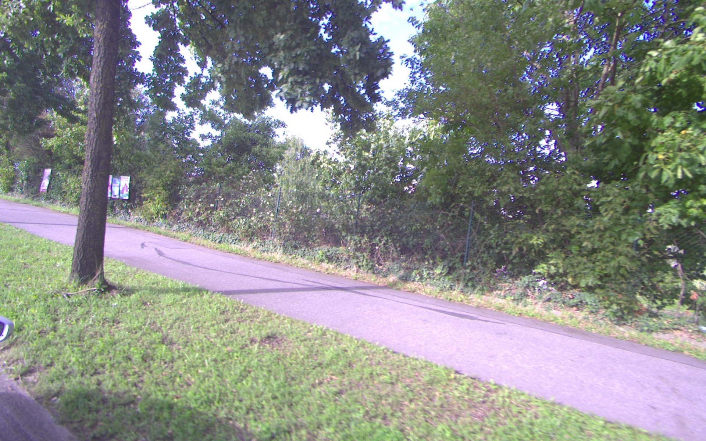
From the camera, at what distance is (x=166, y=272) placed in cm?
692

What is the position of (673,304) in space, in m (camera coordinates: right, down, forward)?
(5.31, 1.19, 6.05)

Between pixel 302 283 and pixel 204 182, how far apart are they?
8774mm

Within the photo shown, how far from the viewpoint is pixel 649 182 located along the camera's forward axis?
5988 mm

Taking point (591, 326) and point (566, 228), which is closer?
point (591, 326)

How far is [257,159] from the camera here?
13.7 m

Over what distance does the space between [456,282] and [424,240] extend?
1403mm

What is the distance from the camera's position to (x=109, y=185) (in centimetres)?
500

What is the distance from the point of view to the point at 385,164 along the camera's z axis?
10.1 metres

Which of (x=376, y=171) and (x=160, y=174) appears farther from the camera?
(x=160, y=174)

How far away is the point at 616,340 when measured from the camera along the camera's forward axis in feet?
17.9

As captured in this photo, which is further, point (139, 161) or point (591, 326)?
point (139, 161)

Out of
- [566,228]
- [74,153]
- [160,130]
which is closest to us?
[566,228]

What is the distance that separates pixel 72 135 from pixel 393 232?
51.4ft

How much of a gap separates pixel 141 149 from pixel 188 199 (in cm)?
630

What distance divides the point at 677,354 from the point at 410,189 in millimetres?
7026

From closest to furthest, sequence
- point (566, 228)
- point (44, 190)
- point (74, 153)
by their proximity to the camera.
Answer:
point (566, 228), point (74, 153), point (44, 190)

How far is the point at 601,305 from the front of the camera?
599cm

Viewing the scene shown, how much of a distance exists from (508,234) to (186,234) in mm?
9854

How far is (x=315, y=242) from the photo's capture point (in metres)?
10.5

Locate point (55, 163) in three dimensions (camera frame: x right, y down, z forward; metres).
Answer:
(-14.80, -3.18, 17.93)

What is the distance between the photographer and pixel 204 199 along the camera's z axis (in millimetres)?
12259

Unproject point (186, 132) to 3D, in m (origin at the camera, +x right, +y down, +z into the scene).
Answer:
(-6.80, -3.81, 14.68)
